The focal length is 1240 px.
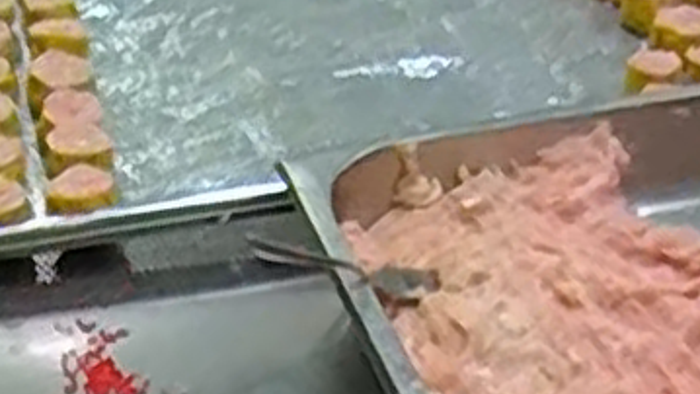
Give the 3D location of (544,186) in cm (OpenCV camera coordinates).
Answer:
(10.6, -0.6, 68.0)

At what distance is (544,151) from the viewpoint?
690 millimetres

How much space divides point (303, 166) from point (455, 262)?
0.100 metres

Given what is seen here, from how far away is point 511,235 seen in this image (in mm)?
633

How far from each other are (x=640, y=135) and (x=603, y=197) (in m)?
0.060

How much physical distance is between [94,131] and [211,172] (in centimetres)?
7.4

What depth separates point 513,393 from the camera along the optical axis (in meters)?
0.539

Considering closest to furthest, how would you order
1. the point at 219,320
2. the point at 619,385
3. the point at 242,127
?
the point at 619,385 → the point at 219,320 → the point at 242,127

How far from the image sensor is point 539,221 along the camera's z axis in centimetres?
64.5

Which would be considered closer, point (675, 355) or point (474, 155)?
point (675, 355)

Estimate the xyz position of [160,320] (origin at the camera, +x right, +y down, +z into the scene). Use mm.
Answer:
(-101, 66, 658)

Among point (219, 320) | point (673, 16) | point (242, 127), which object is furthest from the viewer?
point (673, 16)

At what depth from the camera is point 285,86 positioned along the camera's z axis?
83.1cm

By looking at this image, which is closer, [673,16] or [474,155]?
[474,155]

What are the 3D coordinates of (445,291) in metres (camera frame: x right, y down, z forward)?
(0.045, 0.045, 0.592)

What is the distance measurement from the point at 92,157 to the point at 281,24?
0.770 ft

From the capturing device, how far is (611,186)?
682 millimetres

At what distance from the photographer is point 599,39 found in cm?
89.3

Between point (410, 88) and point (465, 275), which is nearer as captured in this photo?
point (465, 275)

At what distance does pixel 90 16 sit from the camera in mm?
890

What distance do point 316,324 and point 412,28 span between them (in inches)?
12.45

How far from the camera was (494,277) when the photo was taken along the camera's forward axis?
594 millimetres
